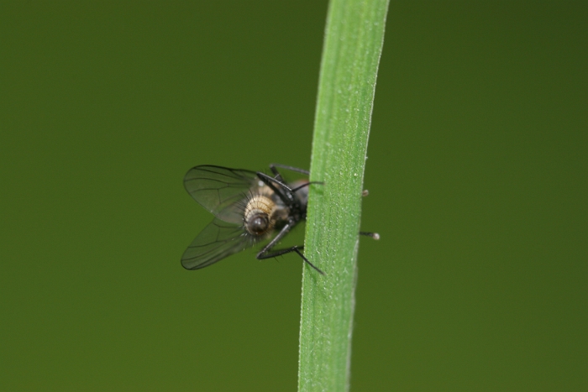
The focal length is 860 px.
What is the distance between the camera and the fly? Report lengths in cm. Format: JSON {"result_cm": 4.6}
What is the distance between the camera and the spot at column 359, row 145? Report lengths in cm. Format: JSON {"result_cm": 3.4}
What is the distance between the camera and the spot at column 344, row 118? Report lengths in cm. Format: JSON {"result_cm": 3.3}
